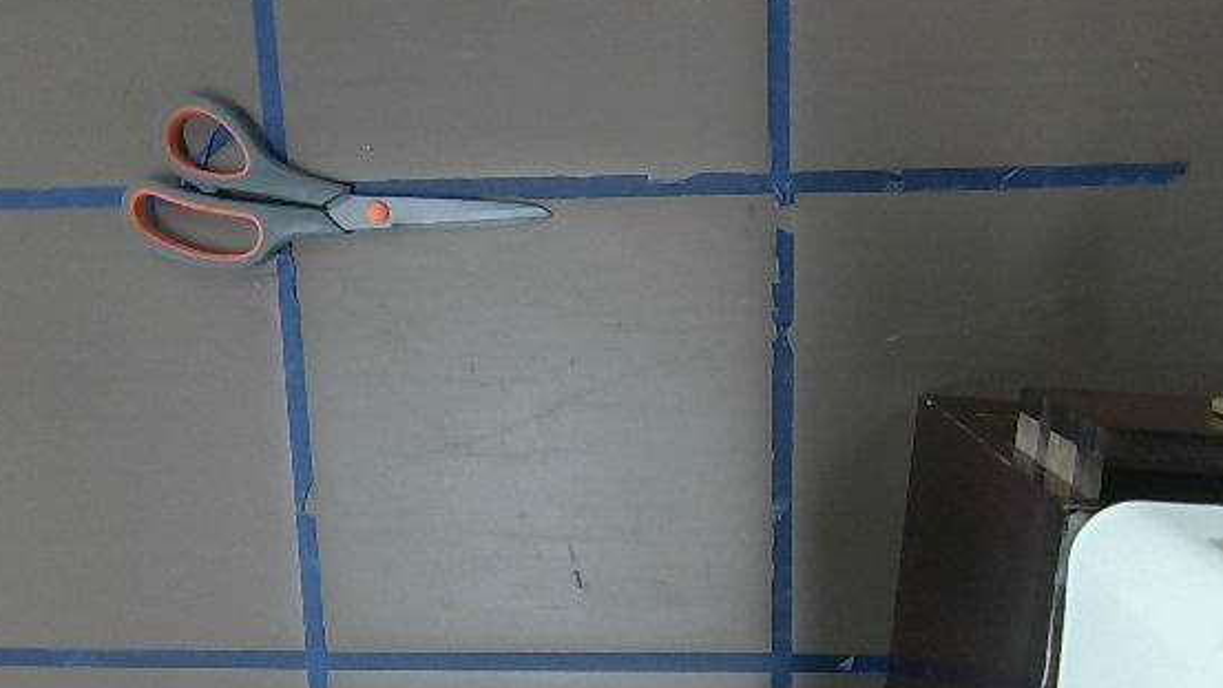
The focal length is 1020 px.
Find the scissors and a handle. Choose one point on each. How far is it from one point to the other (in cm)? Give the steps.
Scissors: at (231, 220), depth ≈ 49.3 cm
Handle: at (266, 178), depth ≈ 48.4 cm
Difference in the image plane ≈ 2.7 cm
Depth difference = 49.3 - 48.4 = 0.9 cm
Total distance = √(difference in the image plane² + depth difference²) = √(2.7² + 0.9²) = 2.8 cm
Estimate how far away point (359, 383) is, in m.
0.507
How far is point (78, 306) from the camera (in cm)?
50.7
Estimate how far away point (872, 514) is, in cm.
50.4
